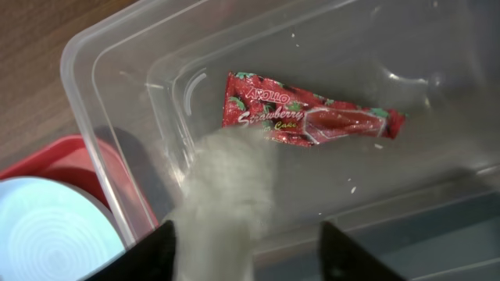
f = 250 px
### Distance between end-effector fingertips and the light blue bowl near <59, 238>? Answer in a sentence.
The straight-line distance between the gripper tips and the light blue bowl near <59, 238> is 25.2 centimeters.

